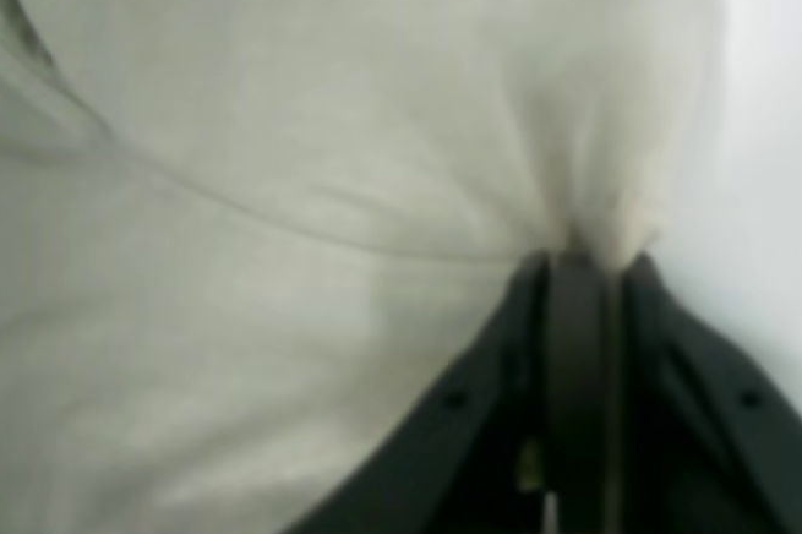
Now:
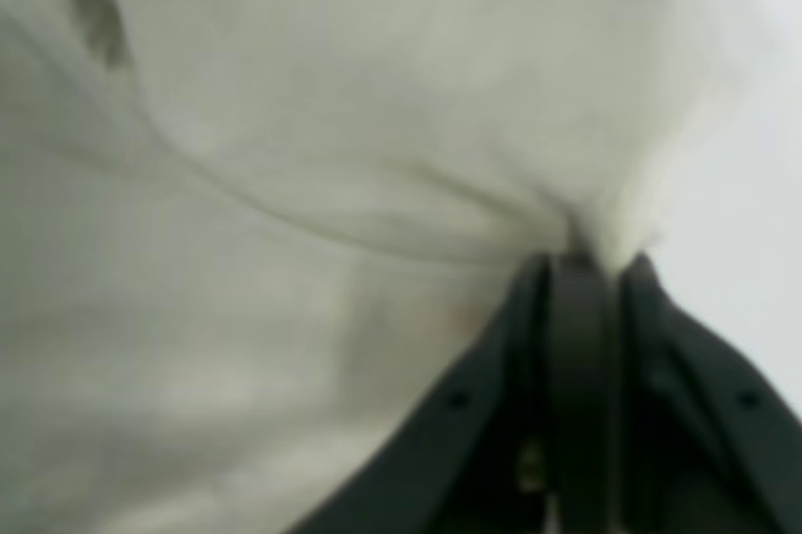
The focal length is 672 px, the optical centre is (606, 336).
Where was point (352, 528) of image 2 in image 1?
on the gripper
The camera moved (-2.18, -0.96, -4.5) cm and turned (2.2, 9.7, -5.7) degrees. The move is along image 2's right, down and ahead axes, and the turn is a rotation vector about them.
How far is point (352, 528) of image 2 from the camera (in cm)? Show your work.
Same point in image 1: it moves with the camera, so can't triangulate
Depth ≈ 6.4 cm
